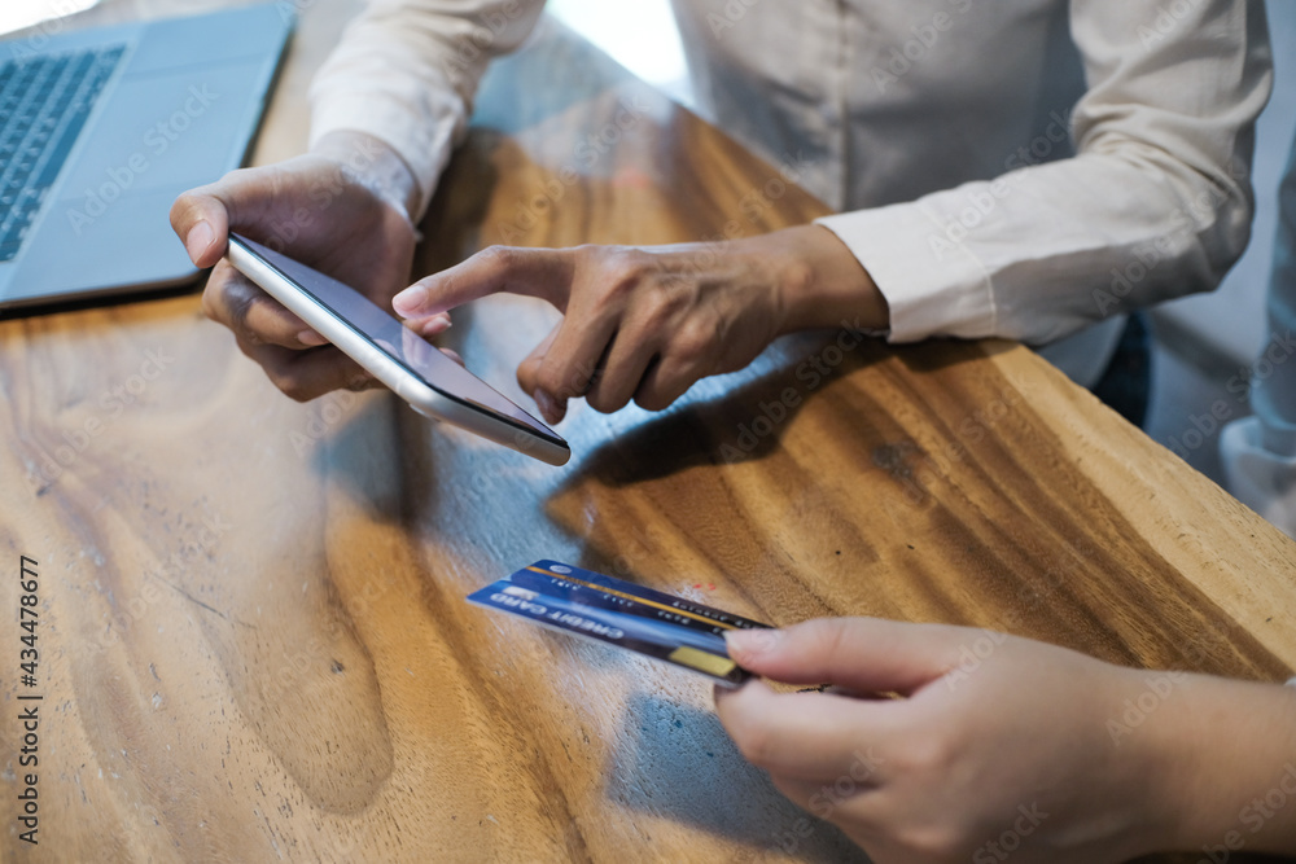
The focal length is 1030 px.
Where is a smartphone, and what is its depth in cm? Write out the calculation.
Pixel: (397, 352)
Endpoints: (231, 244), (563, 464)
Size in pixels = sqrt((563 - 231)**2 + (464 - 244)**2) = 398 px
Real size ~ 13.5 cm
Depth = focal length * real size / size in pixels = 1030 * 13.5 / 398 = 34.9 cm
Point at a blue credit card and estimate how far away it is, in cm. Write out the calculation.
Pixel: (621, 615)
Endpoints: (473, 592), (751, 675)
Size in pixels = sqrt((751 - 473)**2 + (675 - 592)**2) = 290 px
Real size ~ 8.1 cm
Depth = focal length * real size / size in pixels = 1030 * 8.1 / 290 = 28.8 cm
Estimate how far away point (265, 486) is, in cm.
41.3
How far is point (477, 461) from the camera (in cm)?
41.2
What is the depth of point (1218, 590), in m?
0.337
